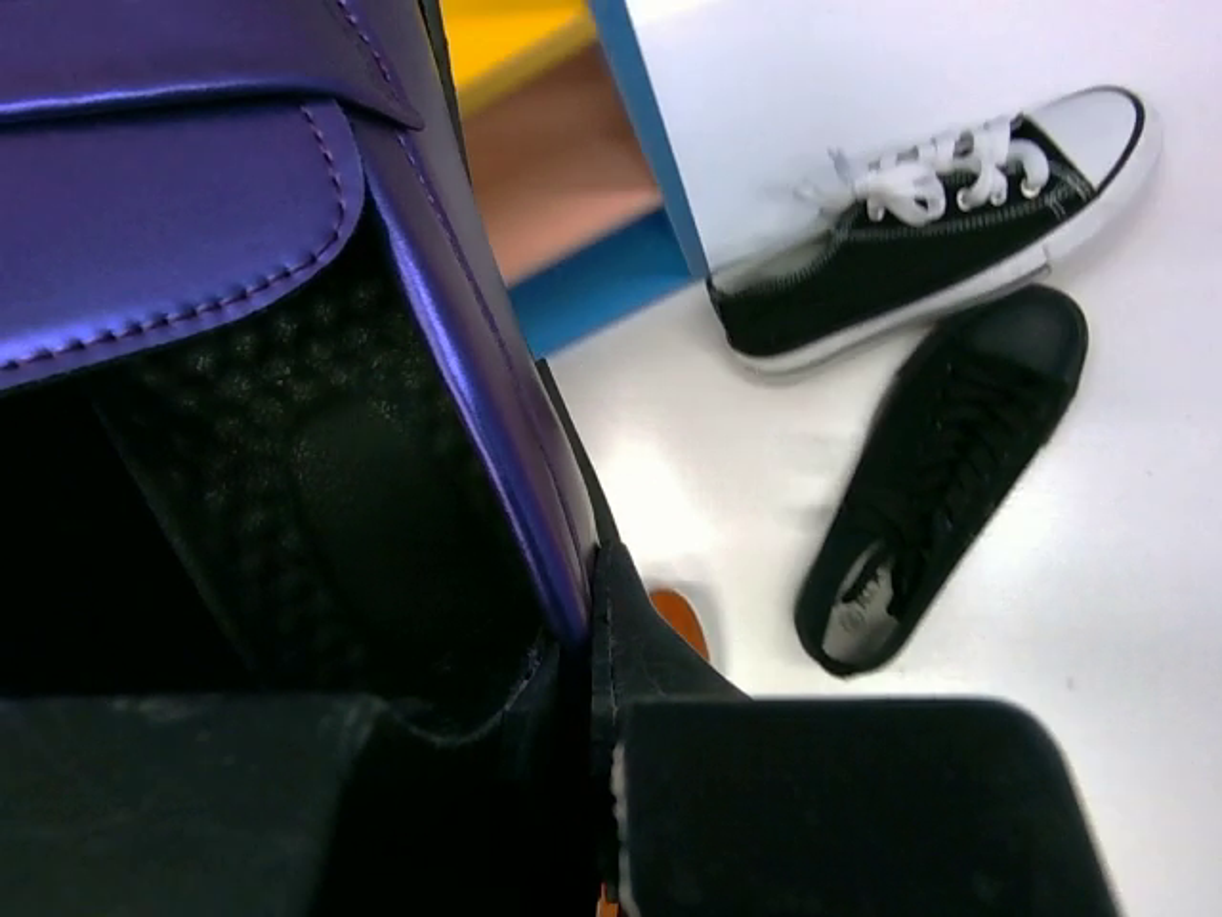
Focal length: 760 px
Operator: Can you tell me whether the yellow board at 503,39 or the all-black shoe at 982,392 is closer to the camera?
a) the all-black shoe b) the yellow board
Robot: b
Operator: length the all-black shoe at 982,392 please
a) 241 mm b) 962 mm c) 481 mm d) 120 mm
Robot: a
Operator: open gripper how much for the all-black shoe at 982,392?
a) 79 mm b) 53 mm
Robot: a
